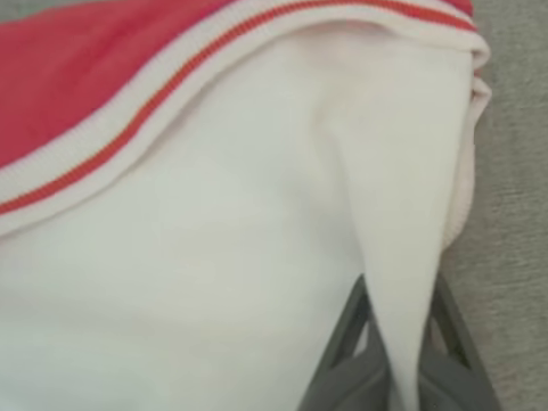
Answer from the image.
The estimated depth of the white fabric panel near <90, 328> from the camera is 13.0 centimetres.
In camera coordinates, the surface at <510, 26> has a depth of 15.6 centimetres.
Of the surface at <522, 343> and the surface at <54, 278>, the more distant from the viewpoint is the surface at <54, 278>.
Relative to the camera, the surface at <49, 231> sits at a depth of 14.3 centimetres.
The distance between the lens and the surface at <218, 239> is 13.0 centimetres.
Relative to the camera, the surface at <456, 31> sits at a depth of 13.1 centimetres.
